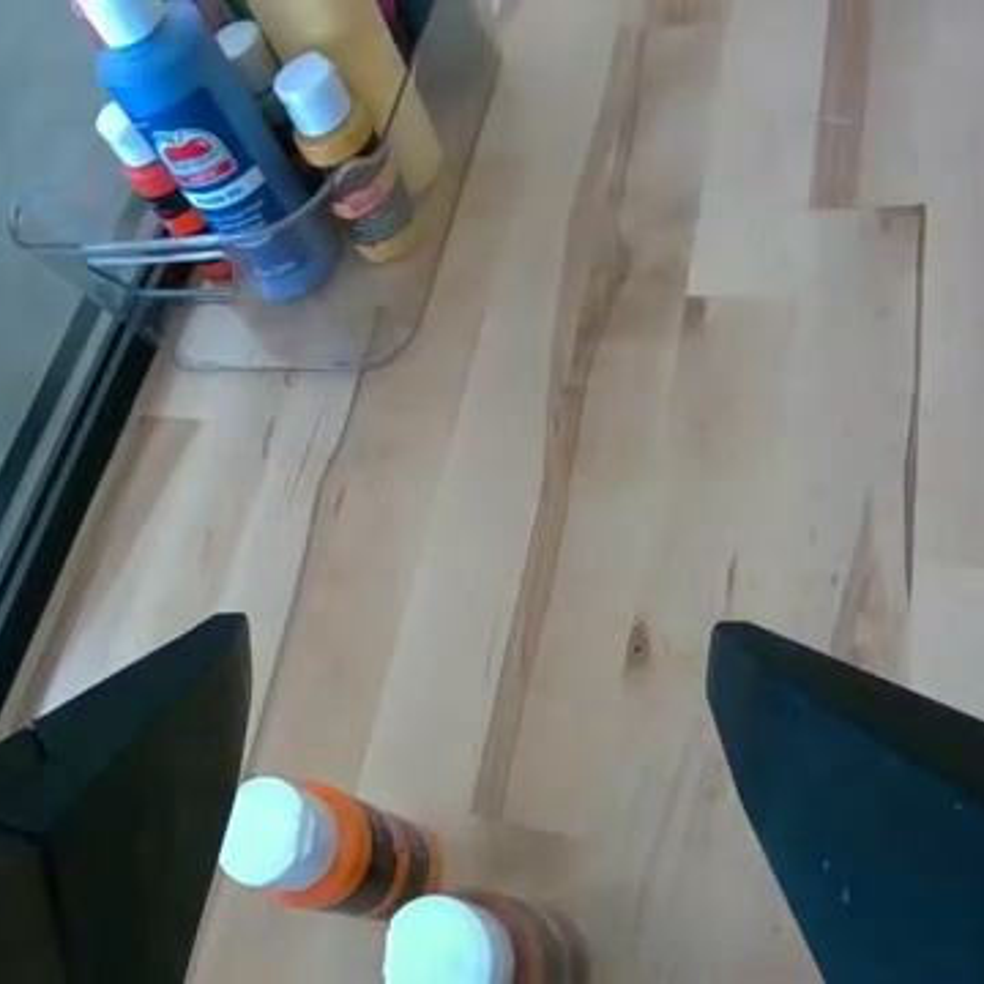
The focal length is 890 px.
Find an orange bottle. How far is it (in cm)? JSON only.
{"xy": [318, 848], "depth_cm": 22.8}
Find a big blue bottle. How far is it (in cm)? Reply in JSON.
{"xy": [165, 72], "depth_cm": 34.5}
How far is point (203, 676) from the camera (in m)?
0.088
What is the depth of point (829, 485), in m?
0.312
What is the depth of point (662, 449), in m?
0.342
